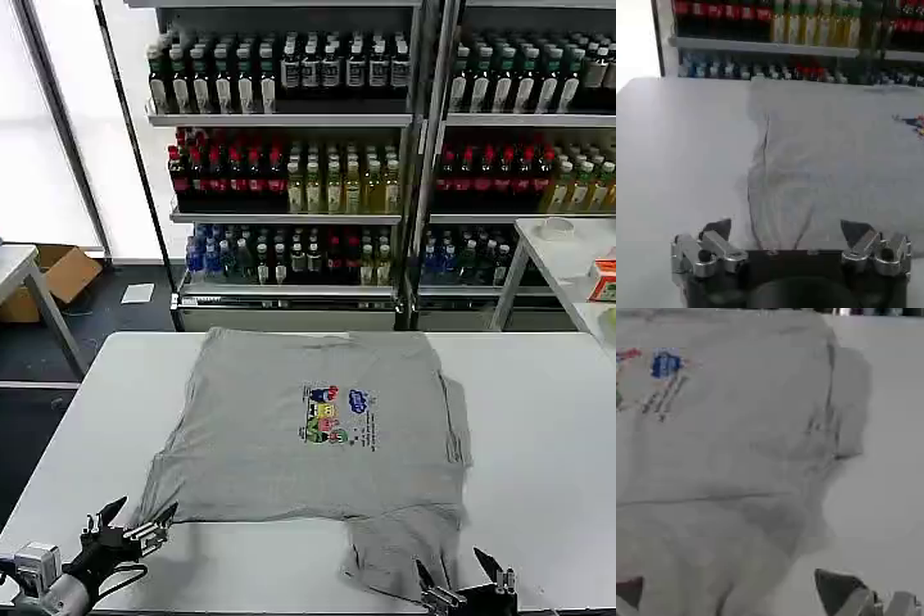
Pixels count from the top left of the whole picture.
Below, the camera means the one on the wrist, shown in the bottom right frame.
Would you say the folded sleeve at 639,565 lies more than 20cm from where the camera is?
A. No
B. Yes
B
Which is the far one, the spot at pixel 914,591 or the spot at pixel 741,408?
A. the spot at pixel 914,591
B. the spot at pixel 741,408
B
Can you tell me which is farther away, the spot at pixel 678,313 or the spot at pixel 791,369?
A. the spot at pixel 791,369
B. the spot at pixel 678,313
B
